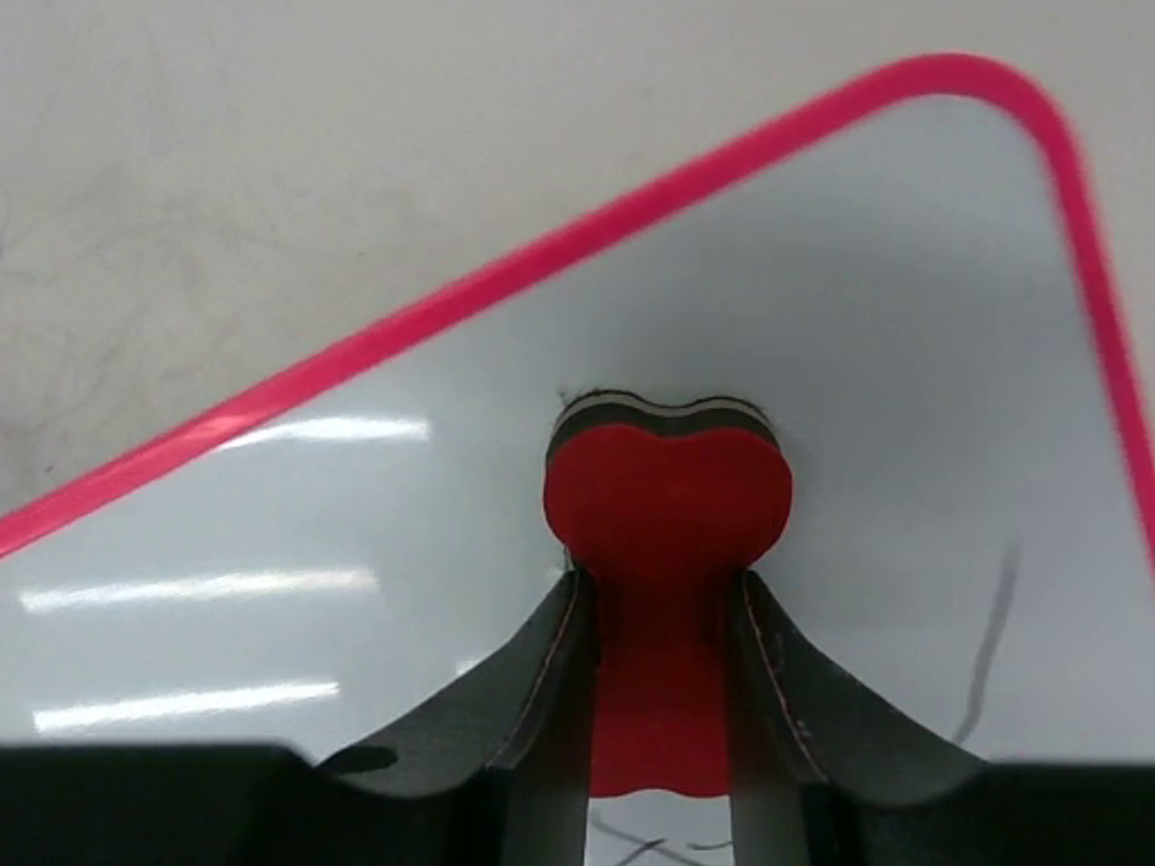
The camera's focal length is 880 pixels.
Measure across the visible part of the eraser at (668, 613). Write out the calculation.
True span ~ 6.8 cm
Endpoints: (668, 409), (668, 790)
Span in the image = 790 - 409 = 381 px
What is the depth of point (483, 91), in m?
0.35
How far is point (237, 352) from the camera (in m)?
0.36
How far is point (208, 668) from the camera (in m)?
0.18
